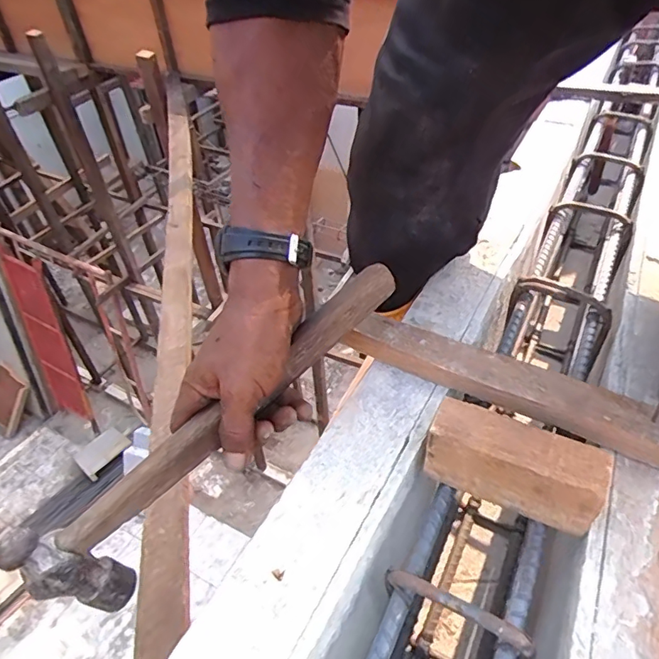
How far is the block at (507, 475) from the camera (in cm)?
30.7
